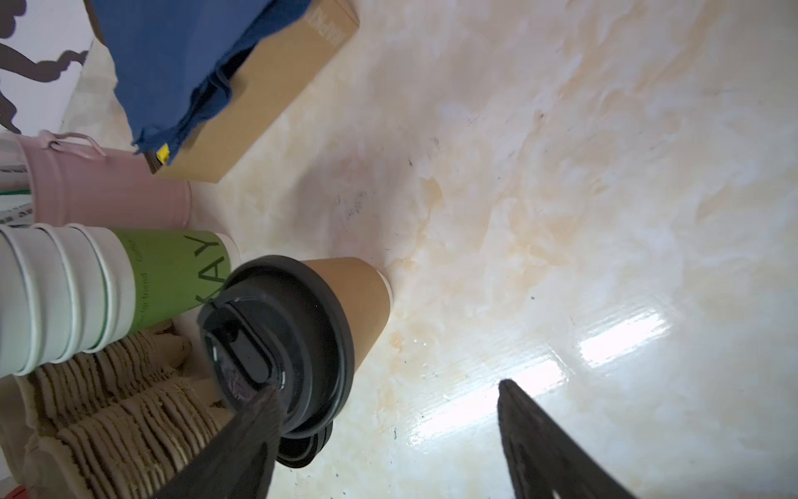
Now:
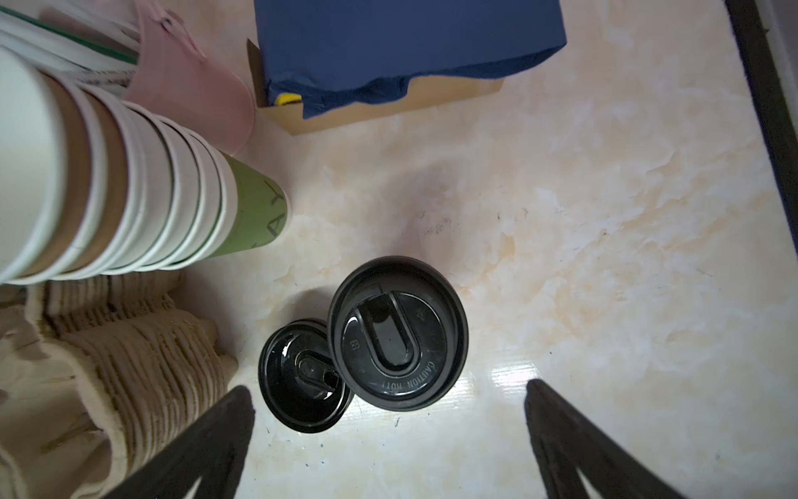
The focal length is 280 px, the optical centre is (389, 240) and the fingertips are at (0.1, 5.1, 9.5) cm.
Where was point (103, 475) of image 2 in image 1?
out of view
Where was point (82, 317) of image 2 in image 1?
[79, 411]
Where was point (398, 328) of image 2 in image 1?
[251, 340]
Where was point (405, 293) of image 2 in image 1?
[239, 299]
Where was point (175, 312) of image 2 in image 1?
[169, 381]
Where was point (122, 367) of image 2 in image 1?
[100, 447]
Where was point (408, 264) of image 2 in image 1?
[256, 265]
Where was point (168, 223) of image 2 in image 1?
[32, 317]
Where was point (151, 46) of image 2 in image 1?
[41, 170]
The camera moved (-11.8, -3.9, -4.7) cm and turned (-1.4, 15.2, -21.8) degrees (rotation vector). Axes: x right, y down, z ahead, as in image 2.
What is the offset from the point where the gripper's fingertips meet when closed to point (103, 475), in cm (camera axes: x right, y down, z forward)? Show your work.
In image 1: out of view, so can't triangulate
Estimated depth ≈ 17.9 cm
Right of the camera ≈ -18.3 cm
Down from the camera ≈ 14.1 cm
Offset = (right, down, depth) - fingertips = (-18.3, 14.1, 17.9) - (0.1, 5.1, 9.5) = (-18.4, 9.0, 8.4) cm
Between the fingers? no
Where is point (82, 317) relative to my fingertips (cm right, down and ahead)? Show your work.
In image 1: (79, 411)
Lens distortion: small
Without the rotation = (79, 411) rotated by (1.4, -15.2, 21.8) degrees = (-233, 279)
Shift in x = -233 - 82 = -315 px
Pixels from centre = -233 - 389 = -622 px
Depth = (focal length × move right - pixels from centre × move ahead) / shift = (280 × (-11.8) - (-622) × (-4.7)) / (-315) = (-3304 - 2923.4) / (-315) = -6227.4 / (-315) = 19.8 cm
Right of the camera ≈ -21.7 cm
Down from the camera ≈ 5.1 cm
Offset = (right, down, depth) - fingertips = (-21.7, 5.1, 19.8) - (0.1, 5.1, 9.5) = (-21.8, 0.0, 10.3) cm
Between the fingers? no
